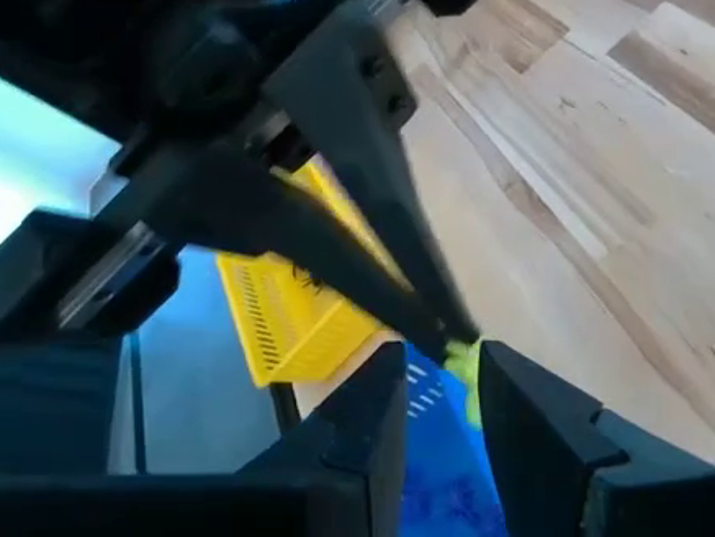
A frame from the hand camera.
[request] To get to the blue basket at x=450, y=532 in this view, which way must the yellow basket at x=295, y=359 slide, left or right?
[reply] Right.
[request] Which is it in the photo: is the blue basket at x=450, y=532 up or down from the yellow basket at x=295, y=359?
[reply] Down.
